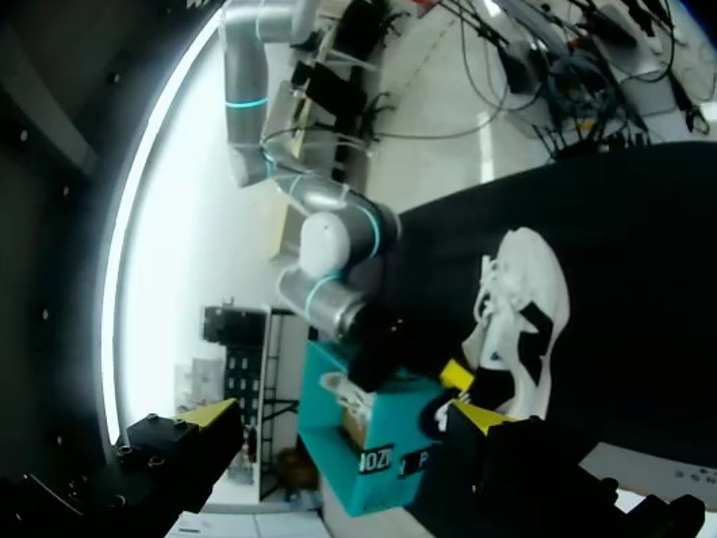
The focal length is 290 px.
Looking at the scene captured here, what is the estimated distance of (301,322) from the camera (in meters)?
3.331

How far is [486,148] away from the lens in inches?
57.20

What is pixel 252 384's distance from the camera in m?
2.662

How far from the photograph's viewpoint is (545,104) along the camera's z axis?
2.574ft

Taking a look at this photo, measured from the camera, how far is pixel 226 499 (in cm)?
219.8

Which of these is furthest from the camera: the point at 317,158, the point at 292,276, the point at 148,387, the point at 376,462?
the point at 317,158

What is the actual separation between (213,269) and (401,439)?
116.36 inches

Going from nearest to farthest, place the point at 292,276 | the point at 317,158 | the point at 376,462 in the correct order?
the point at 376,462
the point at 292,276
the point at 317,158

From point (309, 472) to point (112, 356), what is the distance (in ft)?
8.467

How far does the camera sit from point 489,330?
0.328 meters

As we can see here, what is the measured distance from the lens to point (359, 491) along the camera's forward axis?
15.69 inches

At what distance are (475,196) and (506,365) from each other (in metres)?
0.337

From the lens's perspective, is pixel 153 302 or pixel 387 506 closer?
pixel 387 506

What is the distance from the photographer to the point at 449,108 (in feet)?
5.885

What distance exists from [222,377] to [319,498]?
1813 millimetres

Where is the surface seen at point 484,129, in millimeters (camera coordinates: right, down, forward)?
(768, -865, 1470)

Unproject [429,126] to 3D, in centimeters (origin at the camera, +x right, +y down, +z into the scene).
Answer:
(56.0, -112.7, 200.1)

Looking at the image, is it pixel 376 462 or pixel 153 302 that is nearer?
pixel 376 462

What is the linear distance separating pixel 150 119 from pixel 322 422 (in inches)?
133.73

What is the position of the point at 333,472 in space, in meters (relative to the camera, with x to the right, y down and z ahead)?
(-0.054, 0.474, 0.545)

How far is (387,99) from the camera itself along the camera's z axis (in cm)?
274.4

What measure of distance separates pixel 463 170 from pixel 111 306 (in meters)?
3.329

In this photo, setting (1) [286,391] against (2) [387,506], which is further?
(1) [286,391]
